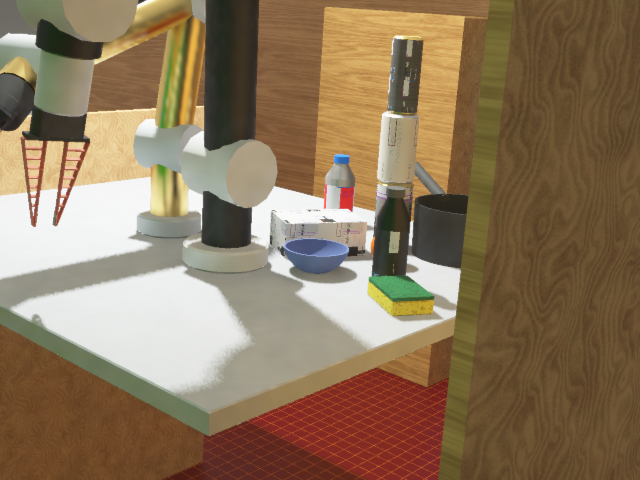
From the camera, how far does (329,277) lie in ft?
4.694

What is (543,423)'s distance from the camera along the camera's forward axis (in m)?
0.822

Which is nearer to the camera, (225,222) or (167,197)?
(225,222)

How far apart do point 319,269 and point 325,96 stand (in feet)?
5.903

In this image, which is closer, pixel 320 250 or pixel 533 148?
pixel 533 148

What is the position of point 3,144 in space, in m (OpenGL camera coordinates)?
(-0.645, 0.194, -1.812)

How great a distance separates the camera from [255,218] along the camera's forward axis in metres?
1.781

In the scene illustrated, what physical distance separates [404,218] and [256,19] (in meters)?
0.380

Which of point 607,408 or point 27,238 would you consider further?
point 27,238

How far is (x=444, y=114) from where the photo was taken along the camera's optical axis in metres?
2.818

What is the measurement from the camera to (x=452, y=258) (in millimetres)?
1526

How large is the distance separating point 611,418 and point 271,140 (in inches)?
185.27

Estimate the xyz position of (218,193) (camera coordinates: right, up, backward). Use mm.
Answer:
(-159, 73, -1398)

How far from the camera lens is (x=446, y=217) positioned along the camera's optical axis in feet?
4.960

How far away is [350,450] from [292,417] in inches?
10.14

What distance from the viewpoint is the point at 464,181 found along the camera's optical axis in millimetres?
2922

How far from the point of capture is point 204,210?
4.706 ft
